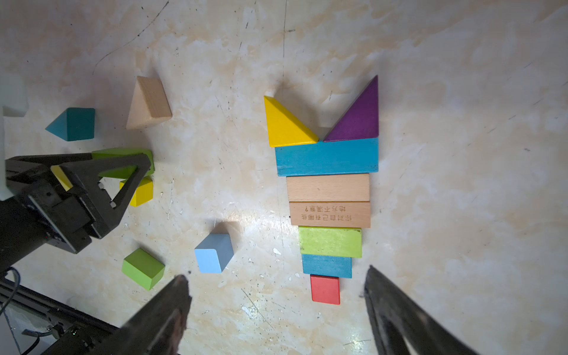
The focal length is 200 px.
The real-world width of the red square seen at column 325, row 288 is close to 0.030 m.
